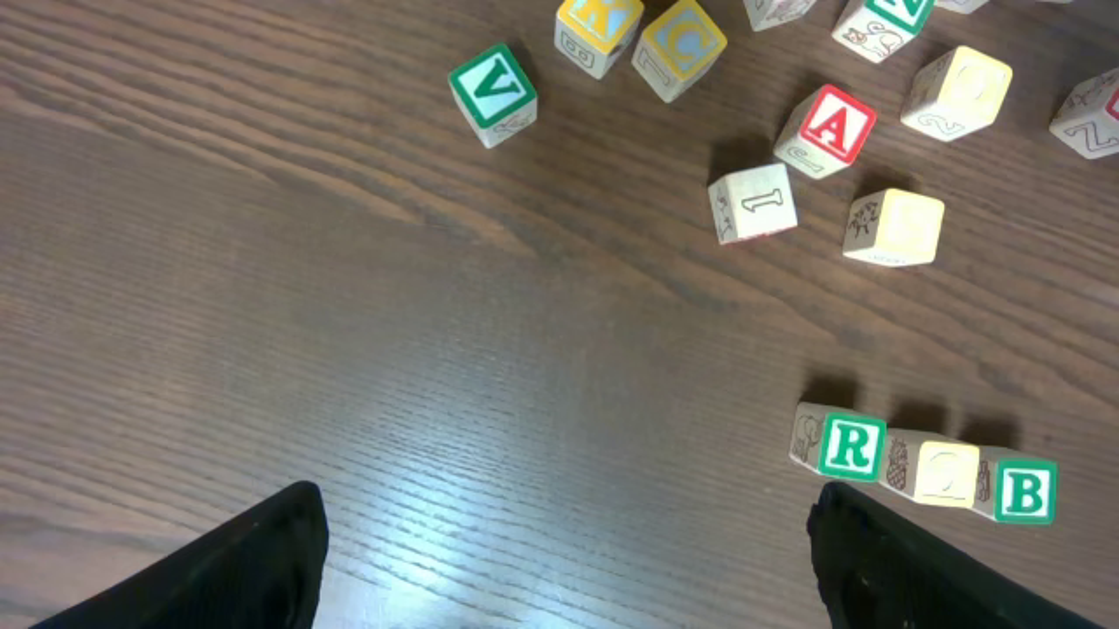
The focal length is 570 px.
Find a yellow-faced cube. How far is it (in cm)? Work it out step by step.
Pixel: (962, 84)
Endpoints: (915, 77), (997, 112)
Apparent size = sqrt((997 - 915)^2 + (112 - 77)^2) = 89 px
Real size ≈ 4.1 cm
Distance from the camera = focal length * real size / apparent size = 570 * 4.1 / 89 = 26.3 cm
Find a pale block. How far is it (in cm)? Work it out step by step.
Pixel: (1086, 123)
Endpoints: (1084, 82), (1084, 156)
Apparent size = 156 - 82 = 74 px
Real size ≈ 3.7 cm
Distance from the camera = focal length * real size / apparent size = 570 * 3.7 / 74 = 28.5 cm
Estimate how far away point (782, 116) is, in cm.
29.1
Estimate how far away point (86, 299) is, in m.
0.275
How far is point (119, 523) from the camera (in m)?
0.277
